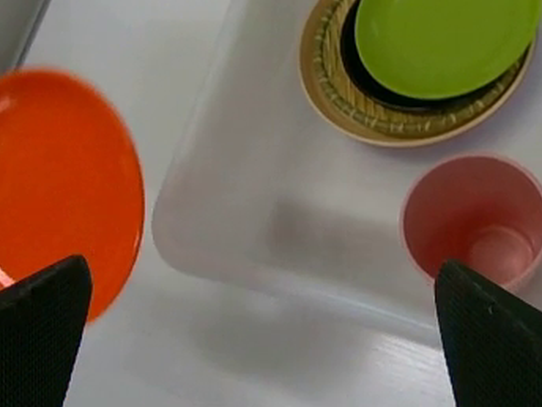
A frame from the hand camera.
If this picture were projected onto a translucent screen, which side would the pink cup be on for someone watching from behind it: right or left?
Left

In the camera's view, which way, right or left, should the pink cup be pushed to move it toward the gripper?
Left

